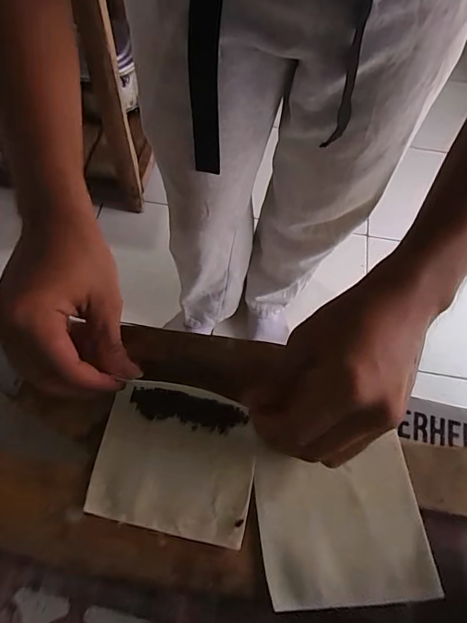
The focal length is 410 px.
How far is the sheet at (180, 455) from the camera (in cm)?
26.7
